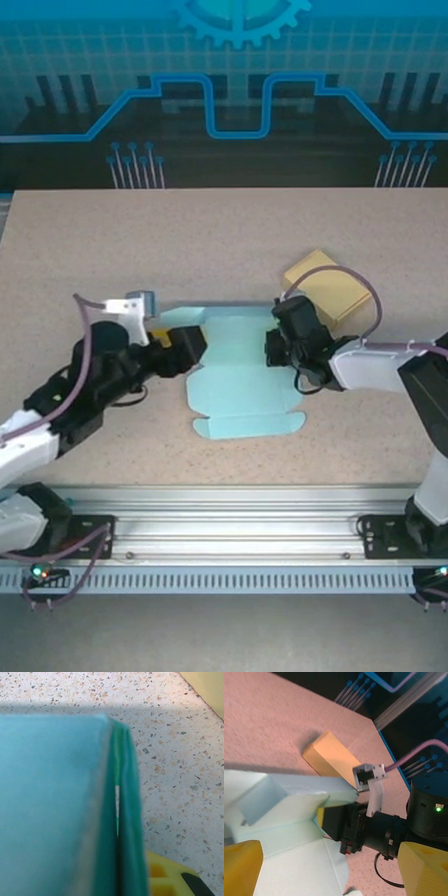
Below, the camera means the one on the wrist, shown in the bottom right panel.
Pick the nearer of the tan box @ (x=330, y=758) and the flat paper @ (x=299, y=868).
The flat paper.

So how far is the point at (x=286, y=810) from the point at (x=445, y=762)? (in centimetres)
65.1cm.

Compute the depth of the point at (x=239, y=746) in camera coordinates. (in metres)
0.316m.

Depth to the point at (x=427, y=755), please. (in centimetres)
72.6cm.

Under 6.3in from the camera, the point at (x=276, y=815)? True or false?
False.

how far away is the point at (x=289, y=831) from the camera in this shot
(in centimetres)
28.8cm.

